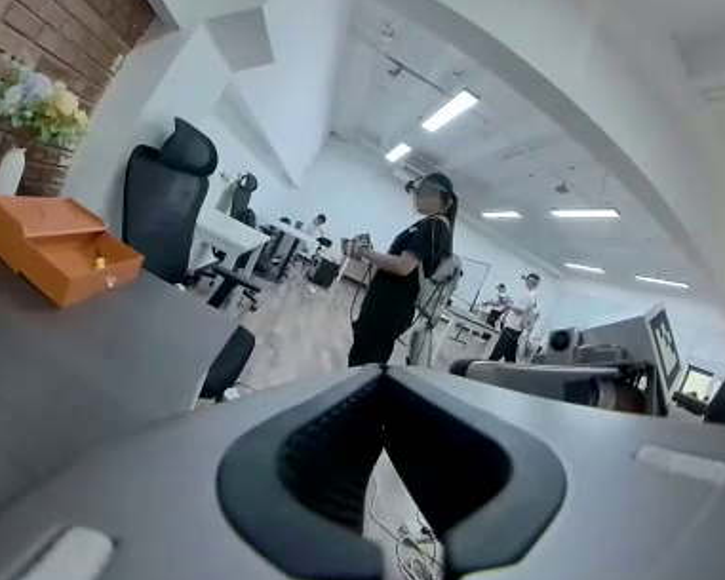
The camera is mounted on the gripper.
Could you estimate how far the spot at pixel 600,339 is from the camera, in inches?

6.9 in

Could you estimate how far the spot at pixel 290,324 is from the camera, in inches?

112.8 in

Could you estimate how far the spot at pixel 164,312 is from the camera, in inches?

20.8 in

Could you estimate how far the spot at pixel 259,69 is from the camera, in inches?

51.0 in

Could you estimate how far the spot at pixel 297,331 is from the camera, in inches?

109.5 in

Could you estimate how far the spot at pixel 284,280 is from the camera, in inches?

164.8 in

